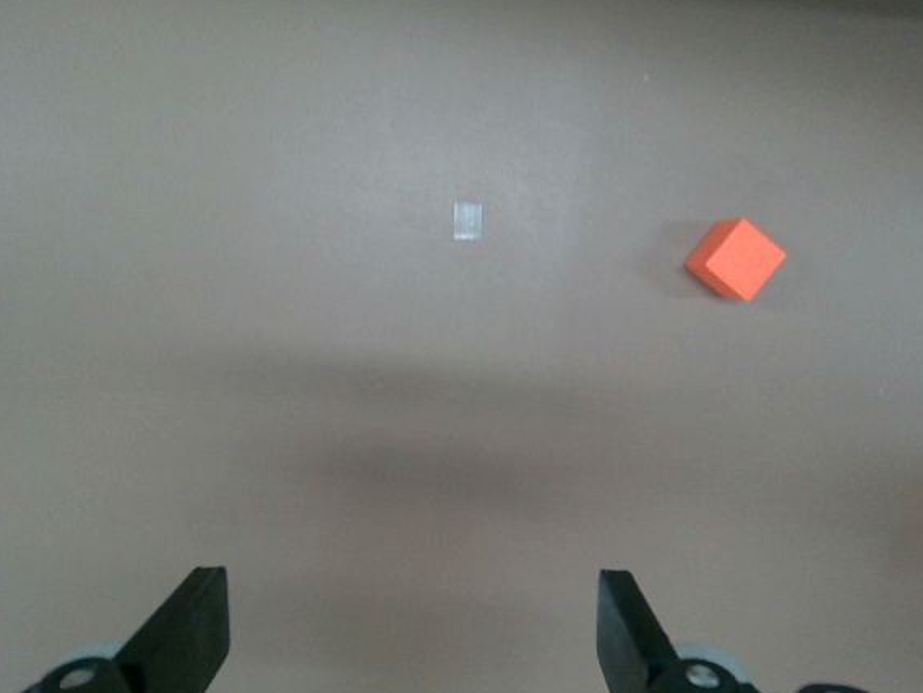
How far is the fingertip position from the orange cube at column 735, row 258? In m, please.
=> 0.444
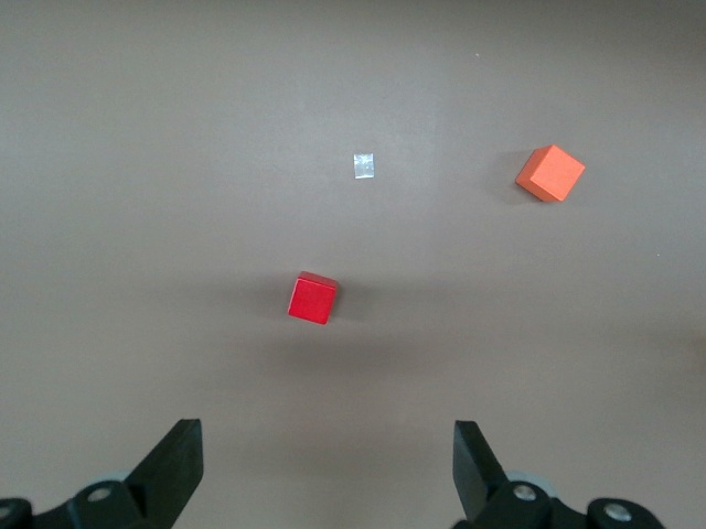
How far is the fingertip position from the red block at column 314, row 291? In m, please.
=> 0.355
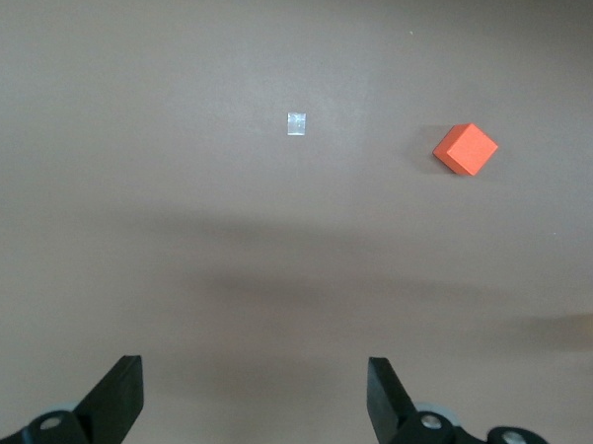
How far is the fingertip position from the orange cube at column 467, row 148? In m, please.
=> 0.442
